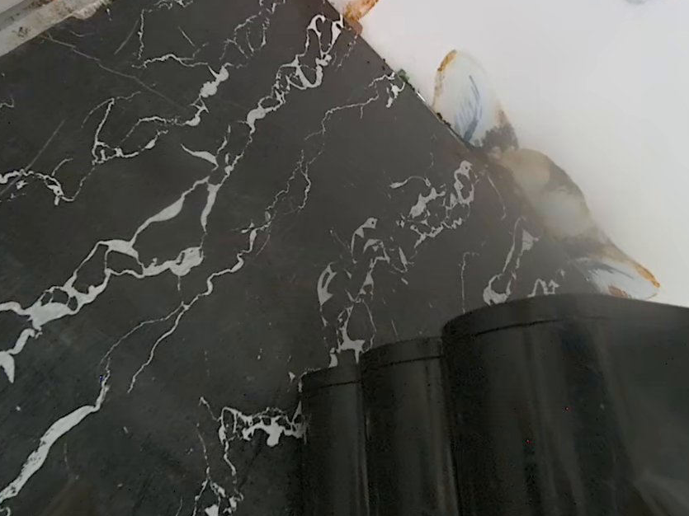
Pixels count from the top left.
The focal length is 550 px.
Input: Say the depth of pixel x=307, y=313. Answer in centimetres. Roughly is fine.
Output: 34 cm
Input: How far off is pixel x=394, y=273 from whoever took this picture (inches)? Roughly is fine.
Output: 15 in
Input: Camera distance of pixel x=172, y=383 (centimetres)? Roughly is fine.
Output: 29 cm
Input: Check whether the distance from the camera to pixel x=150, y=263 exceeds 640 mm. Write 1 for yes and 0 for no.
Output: 0
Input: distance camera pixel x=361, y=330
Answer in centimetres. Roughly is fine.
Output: 35 cm
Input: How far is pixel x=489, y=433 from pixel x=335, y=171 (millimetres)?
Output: 230 mm
